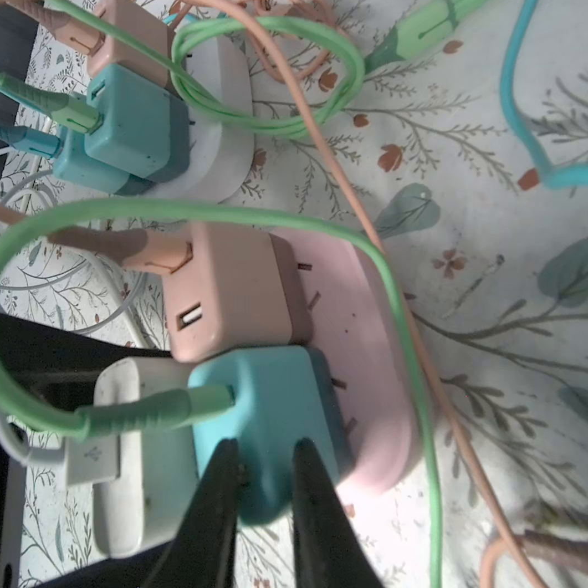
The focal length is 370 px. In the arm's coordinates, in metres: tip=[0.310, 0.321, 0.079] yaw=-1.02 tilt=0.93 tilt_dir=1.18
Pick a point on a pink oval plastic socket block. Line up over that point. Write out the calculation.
Pink oval plastic socket block: pixel (354, 335)
Going straight down, the gripper lands at: (264, 460)
Gap right in the picture ≈ 0.008 m
Gap up in the picture ≈ 0.029 m
Picture right, in the arm's axes = (cos(yaw), sin(yaw)) = (cos(-1.02), sin(-1.02)) = (0.523, -0.852)
Picture up, in the arm's axes = (-sin(yaw), cos(yaw)) = (0.852, 0.523)
Move = gap right · picture right + gap up · picture up = 0.008 · (0.523, -0.852) + 0.029 · (0.852, 0.523) = (0.029, 0.008) m
Target = tip + move = (0.310, 0.321) + (0.029, 0.008) = (0.339, 0.329) m
Length of the move = √(0.029² + 0.008²) = 0.030 m
Lined up to begin with (within 0.02 m)? 0.030 ≥ 0.02, so no
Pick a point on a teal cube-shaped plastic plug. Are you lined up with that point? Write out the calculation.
Teal cube-shaped plastic plug: pixel (284, 409)
Going straight down, the gripper lands at: (264, 460)
Gap right in the picture ≈ 0.001 m
Gap up in the picture ≈ 0.011 m
Picture right, in the arm's axes = (cos(yaw), sin(yaw)) = (cos(-1.02), sin(-1.02)) = (0.523, -0.852)
Picture up, in the arm's axes = (-sin(yaw), cos(yaw)) = (0.852, 0.523)
Move = gap right · picture right + gap up · picture up = 0.001 · (0.523, -0.852) + 0.011 · (0.852, 0.523) = (0.010, 0.005) m
Target = tip + move = (0.310, 0.321) + (0.010, 0.005) = (0.320, 0.326) m
Length of the move = √(0.010² + 0.005²) = 0.011 m
Lined up (within 0.02 m)? 0.011 < 0.02, so yes
